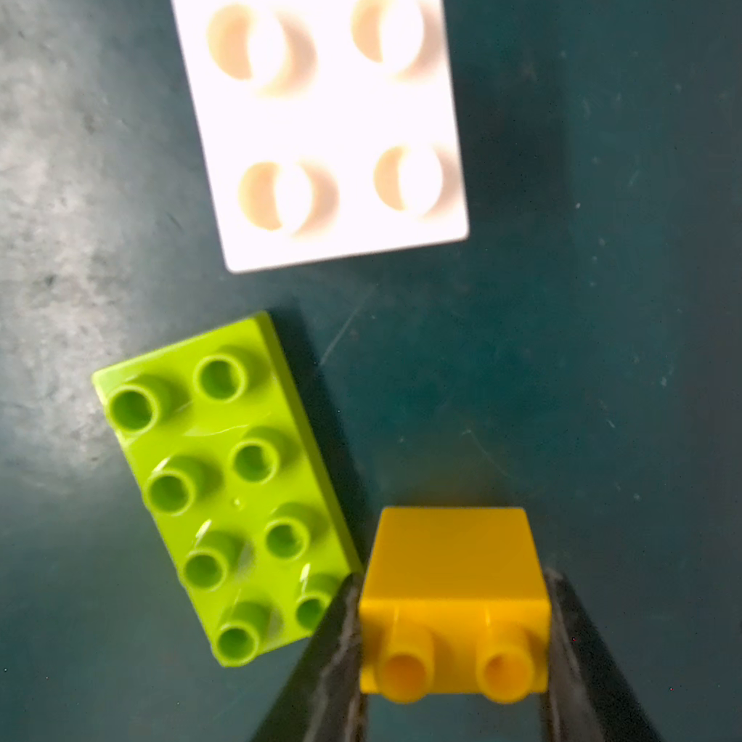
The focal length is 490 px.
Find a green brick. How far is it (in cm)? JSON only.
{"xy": [224, 488], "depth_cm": 9.6}
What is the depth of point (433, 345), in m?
0.111
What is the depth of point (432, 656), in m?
0.078
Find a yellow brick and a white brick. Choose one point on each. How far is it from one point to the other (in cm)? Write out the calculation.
Yellow brick: pixel (453, 601), depth ≈ 7.9 cm
White brick: pixel (322, 118), depth ≈ 6.4 cm
Difference across the image ≈ 6.9 cm
Depth difference = 7.9 - 6.4 = 1.5 cm
Distance = √(difference across the image² + depth difference²) = √(6.9² + 1.5²) = 7.1 cm
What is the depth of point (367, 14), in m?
0.064
